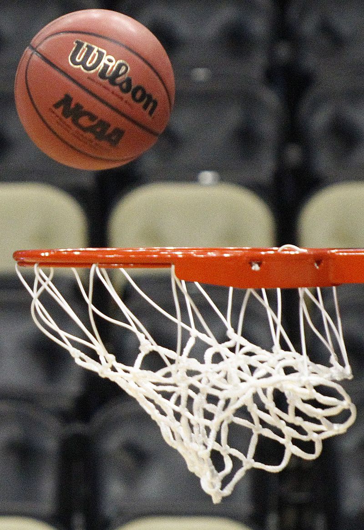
Estimate the camera's range to the basketball @ x=94, y=88. Answer: ~175 cm
How about the basketball @ x=94, y=88, does it exceed 11 cm across? Answer: yes
i need the depth for the stadium seat @ x=190, y=217 Answer: ~262 cm
